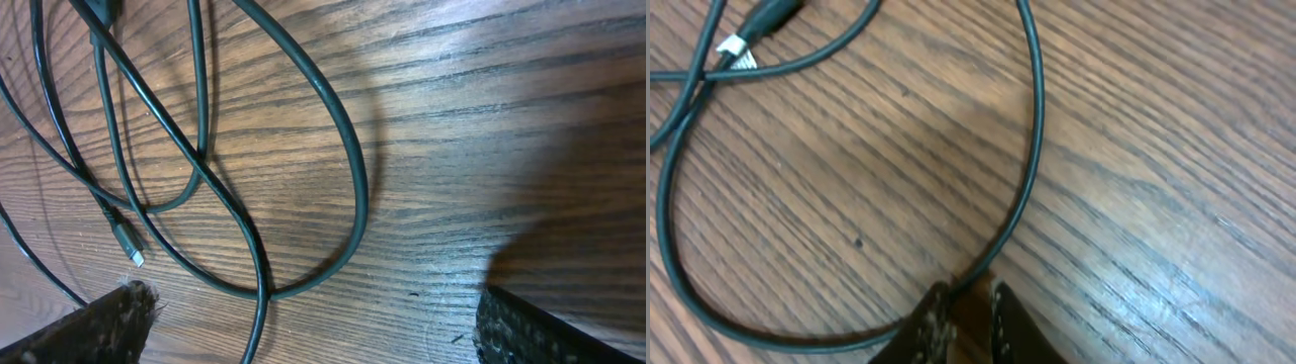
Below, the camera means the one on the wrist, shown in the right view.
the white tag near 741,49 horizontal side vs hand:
left
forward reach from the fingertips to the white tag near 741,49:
2.4 inches
